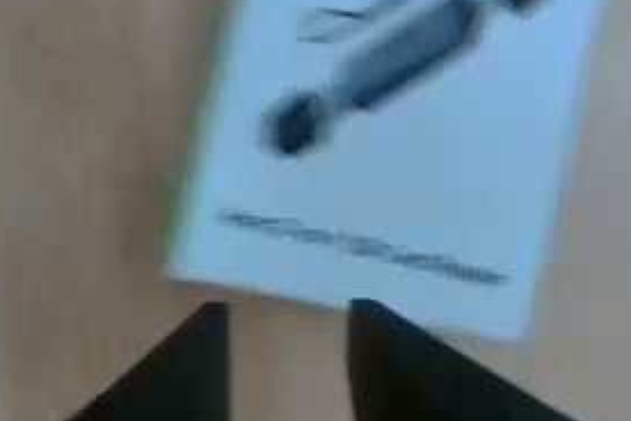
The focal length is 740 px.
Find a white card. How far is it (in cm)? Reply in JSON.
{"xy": [410, 35], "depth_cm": 17.2}
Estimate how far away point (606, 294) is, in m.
0.195
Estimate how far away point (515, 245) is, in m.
0.176
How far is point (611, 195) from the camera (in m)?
0.195
